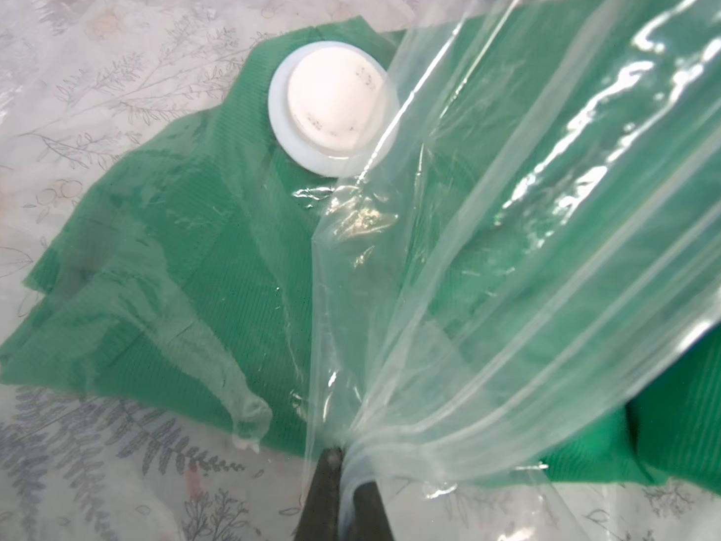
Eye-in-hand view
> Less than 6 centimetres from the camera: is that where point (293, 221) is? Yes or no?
no
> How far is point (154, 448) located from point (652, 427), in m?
0.168 metres
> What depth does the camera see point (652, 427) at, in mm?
118 millimetres
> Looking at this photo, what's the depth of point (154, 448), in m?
0.111 metres
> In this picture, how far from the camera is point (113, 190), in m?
0.132 metres
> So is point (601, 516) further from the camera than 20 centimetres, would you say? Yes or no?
no
